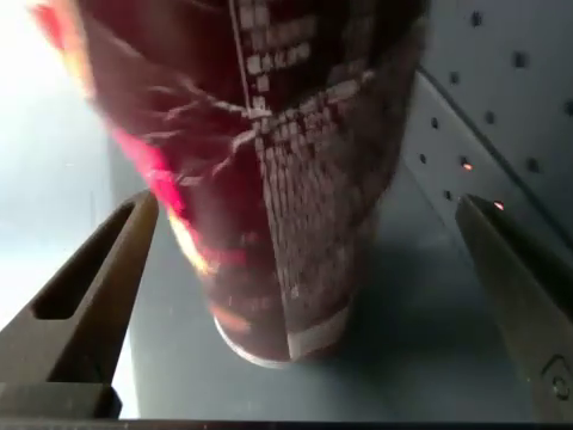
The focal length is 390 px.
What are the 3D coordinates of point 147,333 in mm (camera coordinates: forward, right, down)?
(193, -69, 59)

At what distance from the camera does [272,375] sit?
185 millimetres

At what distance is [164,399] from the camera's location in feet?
0.586

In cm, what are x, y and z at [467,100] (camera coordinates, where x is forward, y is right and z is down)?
(13.6, 6.3, -4.0)

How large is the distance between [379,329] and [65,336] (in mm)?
156

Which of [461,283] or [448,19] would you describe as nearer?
[448,19]

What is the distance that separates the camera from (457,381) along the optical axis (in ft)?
0.597

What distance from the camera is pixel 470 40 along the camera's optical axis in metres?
0.125

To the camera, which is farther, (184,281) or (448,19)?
(184,281)

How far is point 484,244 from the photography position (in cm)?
10.3

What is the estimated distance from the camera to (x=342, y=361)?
18.8cm

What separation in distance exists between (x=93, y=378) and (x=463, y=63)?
5.51 inches

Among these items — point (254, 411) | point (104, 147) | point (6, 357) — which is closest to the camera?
point (6, 357)

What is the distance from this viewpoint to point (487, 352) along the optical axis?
7.37 inches

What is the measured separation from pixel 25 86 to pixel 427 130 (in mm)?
303

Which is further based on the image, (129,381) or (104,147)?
(104,147)

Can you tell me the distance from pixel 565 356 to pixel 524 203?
0.070m

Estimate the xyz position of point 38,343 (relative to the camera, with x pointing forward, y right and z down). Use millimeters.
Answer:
(69, -44, 23)

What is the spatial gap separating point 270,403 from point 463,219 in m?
0.122

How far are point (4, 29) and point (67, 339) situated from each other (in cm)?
39.8

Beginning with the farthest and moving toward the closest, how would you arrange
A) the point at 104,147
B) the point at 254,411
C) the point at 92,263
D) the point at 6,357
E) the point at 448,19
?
the point at 104,147
the point at 254,411
the point at 448,19
the point at 92,263
the point at 6,357

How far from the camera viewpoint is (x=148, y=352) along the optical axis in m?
0.189

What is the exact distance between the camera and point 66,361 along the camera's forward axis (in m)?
0.068
